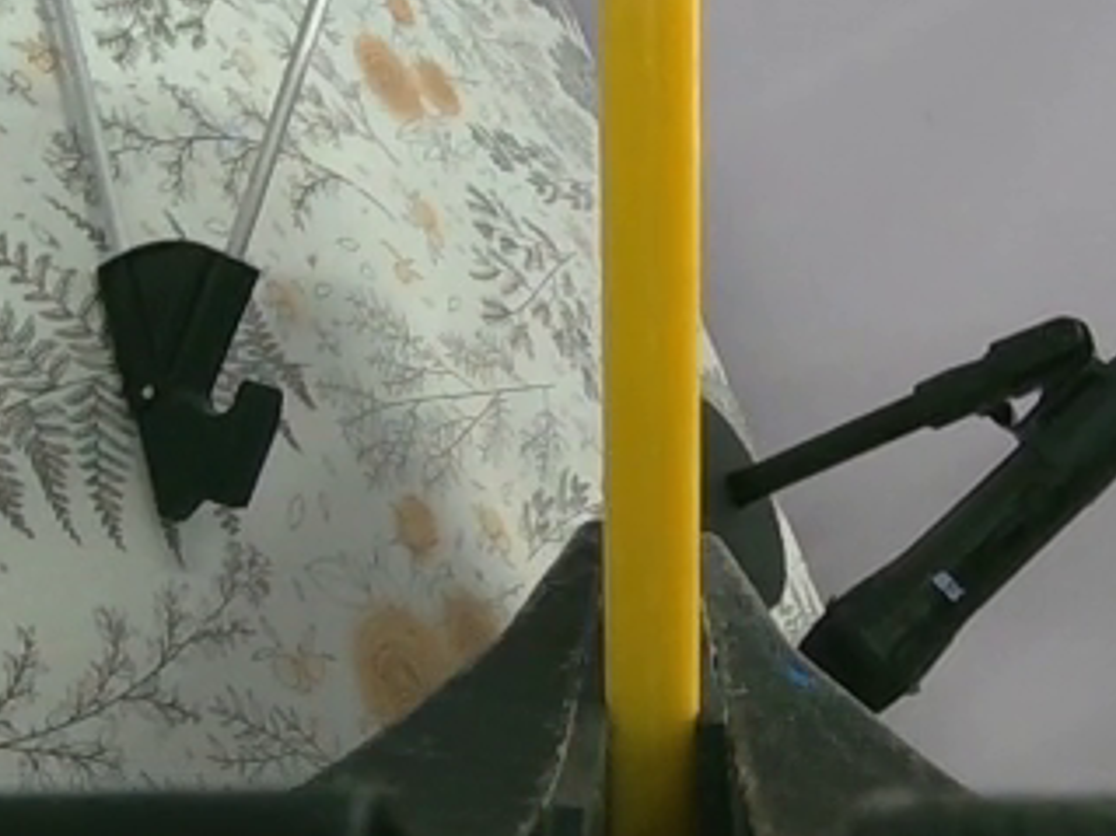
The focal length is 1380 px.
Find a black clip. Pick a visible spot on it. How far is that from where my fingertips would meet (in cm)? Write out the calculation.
Where the fingertips would meet: at (656, 563), depth ≈ 14.9 cm
Black clip: at (173, 295), depth ≈ 34.4 cm
Forward = object depth - fingertip depth = 34.4 - 14.9 = 19.5 cm
Right of the fingertips ≈ -12.3 cm
Down from the fingertips ≈ -4.3 cm
Total distance = √(forward² + right² + down²) = √(19.5² + (-12.3)² + (-4.3)²) = 23.5 cm
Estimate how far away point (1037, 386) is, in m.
0.568
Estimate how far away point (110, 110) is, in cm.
39.0
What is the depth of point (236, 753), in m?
0.327
